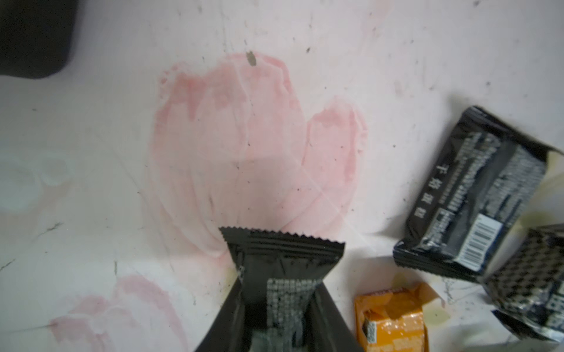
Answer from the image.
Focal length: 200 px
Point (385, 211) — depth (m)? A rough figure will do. 0.11 metres.
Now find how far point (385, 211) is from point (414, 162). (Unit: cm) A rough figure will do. 3 centimetres.
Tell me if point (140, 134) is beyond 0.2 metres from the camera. No.
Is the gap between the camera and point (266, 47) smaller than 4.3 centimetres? No.
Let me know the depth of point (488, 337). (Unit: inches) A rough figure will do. 5 inches.
